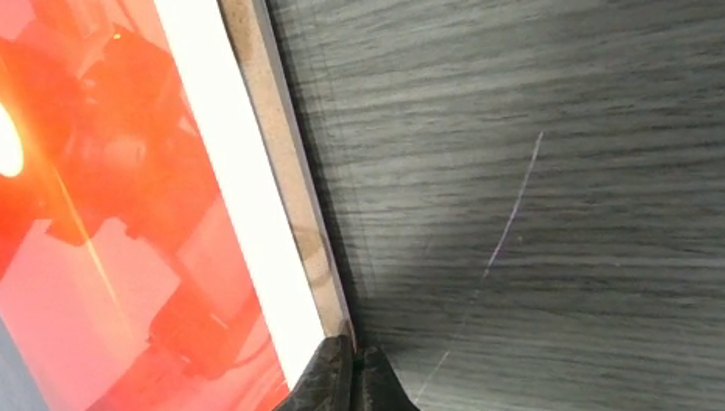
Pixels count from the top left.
Q1. Give me the range from the camera to the spot at column 402, row 165. Round it. Reply in plain English.
A1. Measured from the camera, the spot at column 402, row 165 is 5 inches away.

Q2. Give me the range from the camera to the spot at column 565, row 139. Round it. Reply in plain English.
A2. Measured from the camera, the spot at column 565, row 139 is 4 inches away.

Q3. Give me the range from the camera to the spot at column 64, row 83. Round it. Reply in plain English.
A3. Measured from the camera, the spot at column 64, row 83 is 6 inches away.

Q4. Give me the range from the camera to the spot at column 55, row 358. Round it. Reply in plain English.
A4. Measured from the camera, the spot at column 55, row 358 is 9 inches away.

Q5. Give me the range from the camera to the spot at column 204, row 195. Round it. Reply in plain English.
A5. Measured from the camera, the spot at column 204, row 195 is 6 inches away.

Q6. Give me the range from the camera to the spot at column 487, row 257. Round it. Reply in plain English.
A6. Measured from the camera, the spot at column 487, row 257 is 5 inches away.

Q7. Range to the spot at column 187, row 136? Round it. Reply in plain English.
A7. Relative to the camera, the spot at column 187, row 136 sits at a depth of 6 inches.

